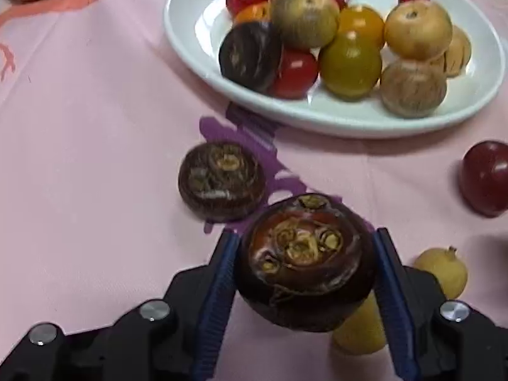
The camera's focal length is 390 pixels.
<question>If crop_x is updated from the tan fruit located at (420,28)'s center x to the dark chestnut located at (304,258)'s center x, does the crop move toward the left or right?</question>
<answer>left</answer>
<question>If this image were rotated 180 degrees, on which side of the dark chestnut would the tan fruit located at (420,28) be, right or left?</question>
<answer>left</answer>
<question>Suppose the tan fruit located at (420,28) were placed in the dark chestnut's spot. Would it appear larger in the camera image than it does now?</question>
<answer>yes</answer>
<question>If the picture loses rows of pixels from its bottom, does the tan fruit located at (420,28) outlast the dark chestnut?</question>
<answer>yes</answer>
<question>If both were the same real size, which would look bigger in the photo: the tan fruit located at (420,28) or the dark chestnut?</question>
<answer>the dark chestnut</answer>
